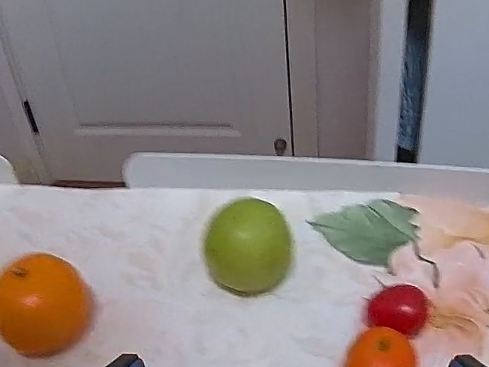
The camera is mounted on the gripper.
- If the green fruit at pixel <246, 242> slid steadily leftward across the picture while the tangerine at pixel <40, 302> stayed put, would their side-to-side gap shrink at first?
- yes
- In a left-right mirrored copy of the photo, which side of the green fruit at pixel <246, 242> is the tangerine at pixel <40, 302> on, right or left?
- right
